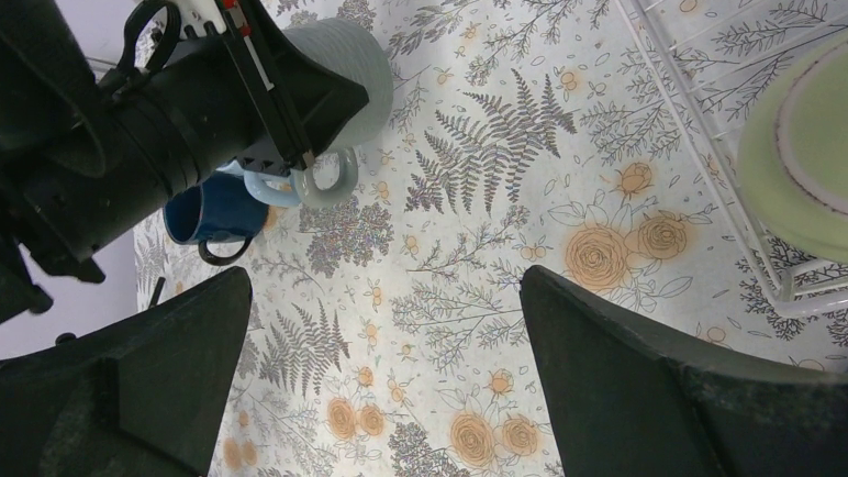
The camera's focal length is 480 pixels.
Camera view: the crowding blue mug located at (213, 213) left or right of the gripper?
In this image, the crowding blue mug located at (213, 213) sits on the gripper's left.
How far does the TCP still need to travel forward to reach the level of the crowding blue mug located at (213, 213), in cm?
In the gripper's forward direction, the gap from the tips to the crowding blue mug located at (213, 213) measures 23.8 cm.
